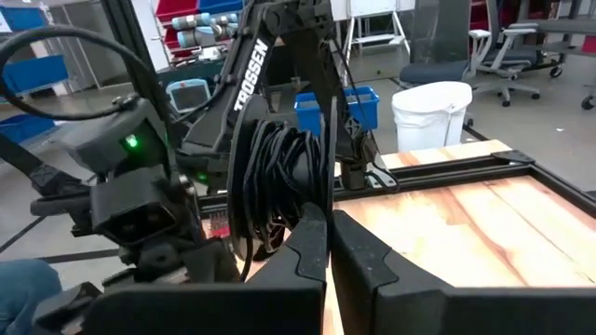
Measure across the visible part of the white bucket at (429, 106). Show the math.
Real size ≈ 38.0 cm
Edges: (395, 121), (465, 110)
Apparent size = √((465 − 395)² + (121 − 110)²) = 71 px
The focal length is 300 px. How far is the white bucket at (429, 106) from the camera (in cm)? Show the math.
Depth = focal length × real size / apparent size = 300 × 38.0 / 71 = 160.6 cm
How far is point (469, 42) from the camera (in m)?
2.642
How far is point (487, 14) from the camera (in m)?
2.998
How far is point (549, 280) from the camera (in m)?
0.405
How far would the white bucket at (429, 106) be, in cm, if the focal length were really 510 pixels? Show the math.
Depth = focal length × real size / apparent size = 510 × 38.0 / 71 = 273.0 cm
